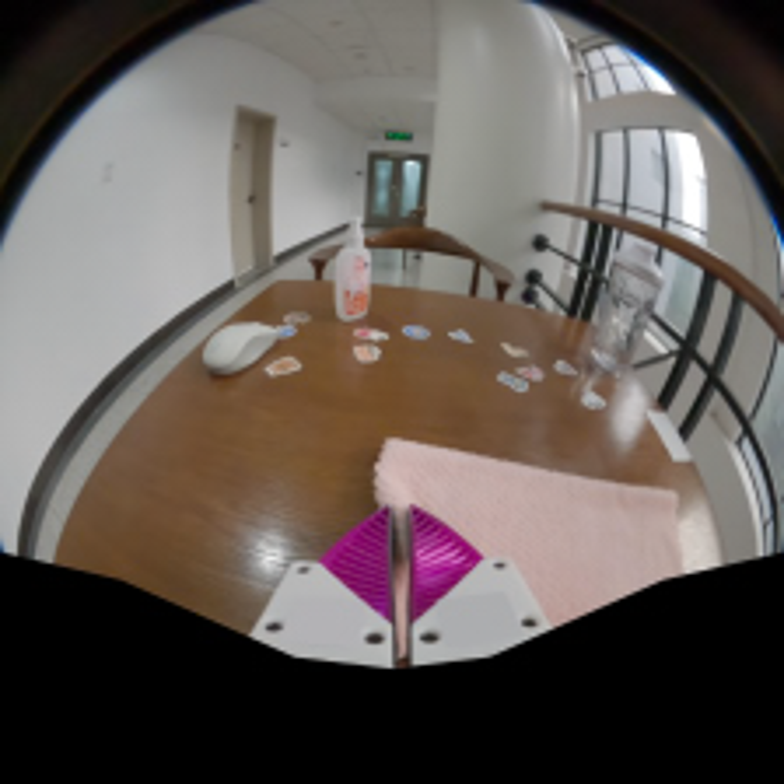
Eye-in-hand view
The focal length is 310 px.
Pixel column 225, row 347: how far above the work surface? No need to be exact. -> Measured up from the work surface, pixel column 225, row 347 is at 32 mm.
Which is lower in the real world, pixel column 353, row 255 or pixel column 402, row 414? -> Of pixel column 353, row 255 and pixel column 402, row 414, pixel column 402, row 414 is lower.
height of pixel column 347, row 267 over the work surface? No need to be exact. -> Relative to the work surface, the height of pixel column 347, row 267 is 84 mm.
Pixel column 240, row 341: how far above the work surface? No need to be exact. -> Measured up from the work surface, pixel column 240, row 341 is at 33 mm.
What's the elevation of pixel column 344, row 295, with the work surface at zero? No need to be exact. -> Relative to the work surface, the height of pixel column 344, row 295 is 44 mm.
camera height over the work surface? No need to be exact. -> The camera is 187 mm above the work surface.
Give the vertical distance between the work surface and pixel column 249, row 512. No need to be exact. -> Pixel column 249, row 512 is 0 mm above the work surface.
